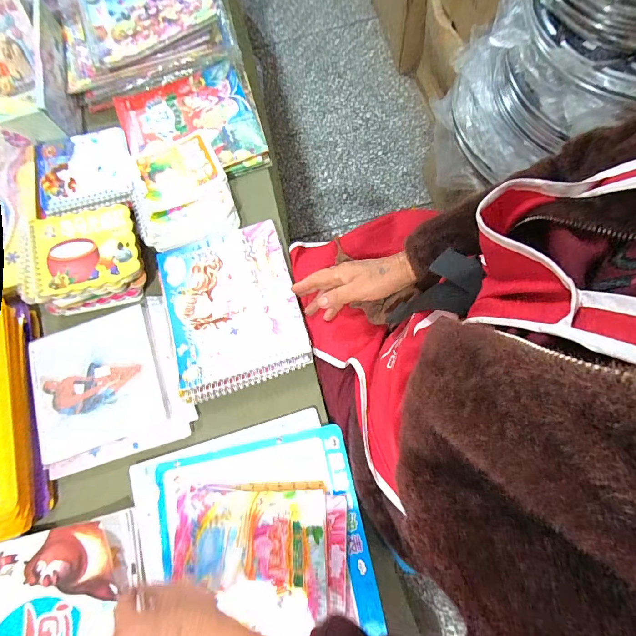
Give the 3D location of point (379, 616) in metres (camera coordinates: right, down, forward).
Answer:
(0.071, 0.342, 0.410)

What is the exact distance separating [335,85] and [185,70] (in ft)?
2.62

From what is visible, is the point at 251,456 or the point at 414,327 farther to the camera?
the point at 251,456

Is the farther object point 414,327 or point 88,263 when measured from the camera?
point 88,263

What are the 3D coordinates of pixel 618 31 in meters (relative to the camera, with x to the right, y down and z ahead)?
(0.517, -0.493, 0.617)

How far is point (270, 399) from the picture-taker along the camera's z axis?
503mm

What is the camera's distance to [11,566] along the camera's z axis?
44.7cm

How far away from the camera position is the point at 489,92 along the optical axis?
2.629 ft

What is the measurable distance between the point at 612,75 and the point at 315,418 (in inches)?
29.67

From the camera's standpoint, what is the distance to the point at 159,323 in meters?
0.52

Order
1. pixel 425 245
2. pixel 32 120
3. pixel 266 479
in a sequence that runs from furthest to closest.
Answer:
1. pixel 32 120
2. pixel 266 479
3. pixel 425 245

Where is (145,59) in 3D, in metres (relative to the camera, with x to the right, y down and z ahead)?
(-0.293, -0.439, 0.608)

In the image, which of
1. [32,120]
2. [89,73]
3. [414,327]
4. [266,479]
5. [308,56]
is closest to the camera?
[414,327]

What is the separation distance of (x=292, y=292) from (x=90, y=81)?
1.730ft

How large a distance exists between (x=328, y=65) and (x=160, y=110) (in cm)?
90.0

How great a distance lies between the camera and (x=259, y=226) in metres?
0.55

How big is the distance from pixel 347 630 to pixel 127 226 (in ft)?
1.79

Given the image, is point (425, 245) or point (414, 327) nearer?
point (414, 327)

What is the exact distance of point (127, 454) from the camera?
48.7 centimetres

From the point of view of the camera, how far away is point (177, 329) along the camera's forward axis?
1.698 feet

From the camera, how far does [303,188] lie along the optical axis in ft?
3.90

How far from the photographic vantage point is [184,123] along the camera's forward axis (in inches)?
24.68

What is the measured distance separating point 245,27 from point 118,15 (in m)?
0.85
